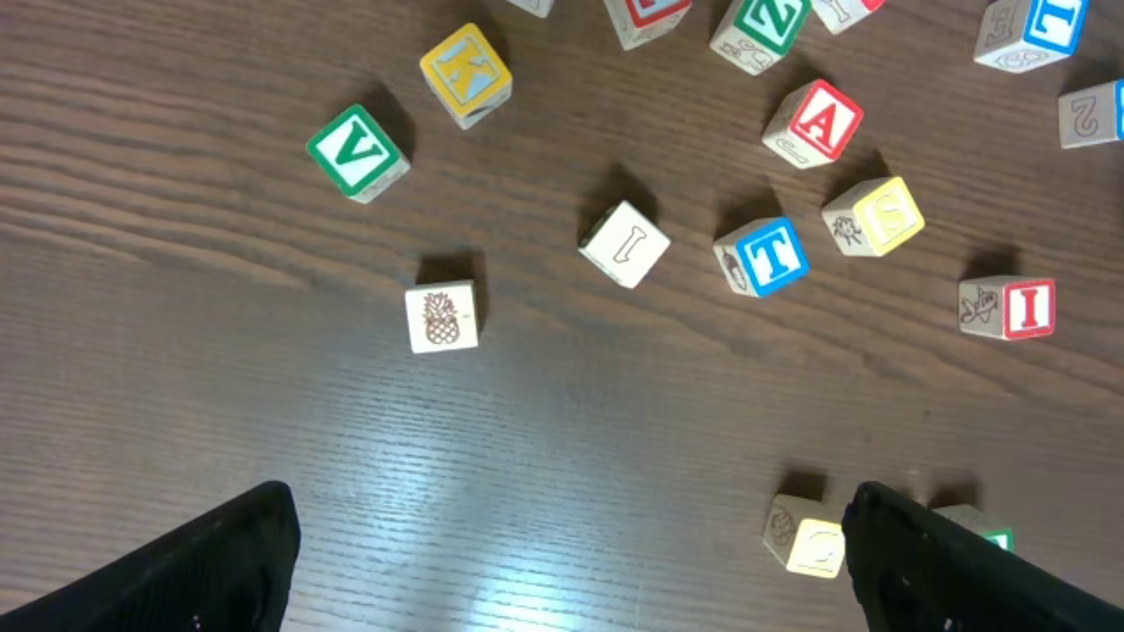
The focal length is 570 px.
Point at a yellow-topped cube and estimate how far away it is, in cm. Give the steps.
Location: (466, 72)
Endpoints: (437, 97), (497, 54)
Apparent size = sqrt((497 - 437)**2 + (97 - 54)**2) = 74 px
Real size ~ 3.2 cm
Depth = focal length * real size / apparent size = 570 * 3.2 / 74 = 24.6 cm
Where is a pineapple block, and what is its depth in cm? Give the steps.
Location: (443, 301)
Endpoints: (407, 321), (475, 313)
Apparent size = sqrt((475 - 407)**2 + (321 - 313)**2) = 68 px
Real size ~ 3.1 cm
Depth = focal length * real size / apparent size = 570 * 3.1 / 68 = 26.0 cm
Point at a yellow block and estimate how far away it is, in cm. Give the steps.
Location: (887, 211)
Endpoints: (874, 192), (903, 242)
Apparent size = sqrt((903 - 874)**2 + (242 - 192)**2) = 58 px
Real size ~ 3.0 cm
Depth = focal length * real size / apparent size = 570 * 3.0 / 58 = 29.5 cm
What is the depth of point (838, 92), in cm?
27.2
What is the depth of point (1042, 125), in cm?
31.7
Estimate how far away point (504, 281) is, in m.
0.292
